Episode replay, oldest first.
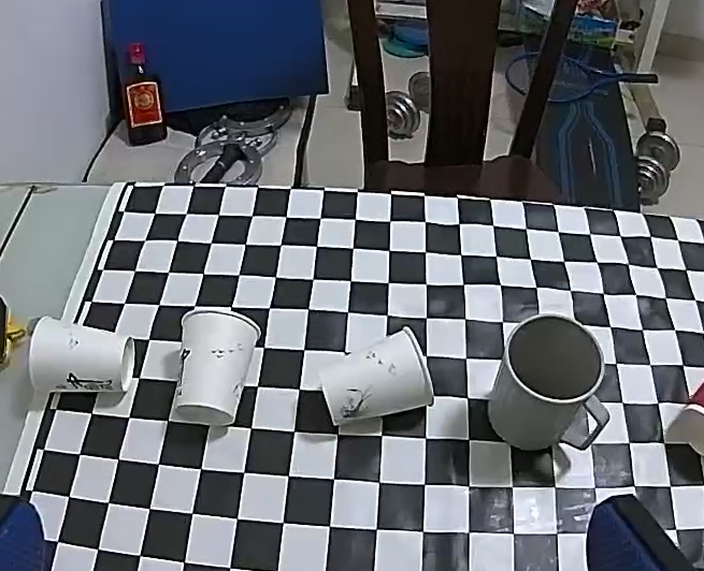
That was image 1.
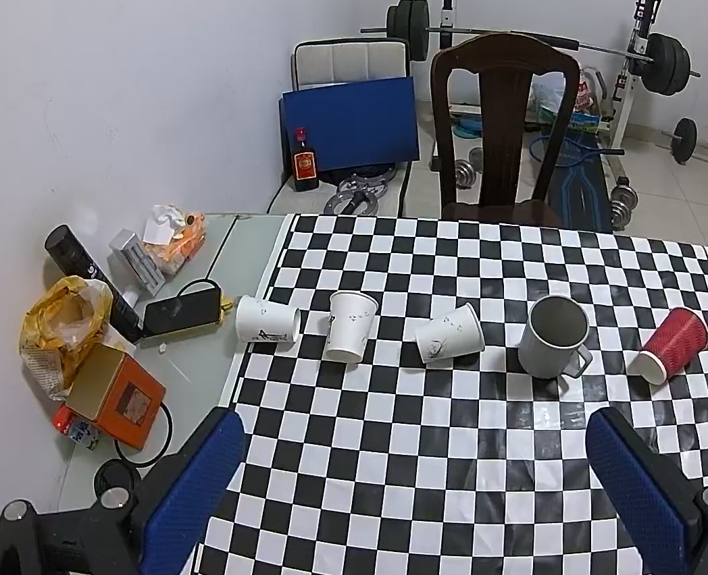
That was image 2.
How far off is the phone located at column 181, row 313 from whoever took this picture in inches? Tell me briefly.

Maybe 26.0 in.

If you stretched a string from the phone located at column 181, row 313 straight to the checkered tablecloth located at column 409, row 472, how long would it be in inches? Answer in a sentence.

My estimate is 17.4 in.

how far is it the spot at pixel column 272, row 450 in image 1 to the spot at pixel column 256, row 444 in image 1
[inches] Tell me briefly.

Looks like 0.6 in.

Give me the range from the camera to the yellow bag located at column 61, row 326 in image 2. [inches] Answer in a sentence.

I'd say 18.4 in.

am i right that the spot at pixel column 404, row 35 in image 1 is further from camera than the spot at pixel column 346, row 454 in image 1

yes

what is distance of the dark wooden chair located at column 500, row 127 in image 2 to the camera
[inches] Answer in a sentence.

That's 40.0 in.

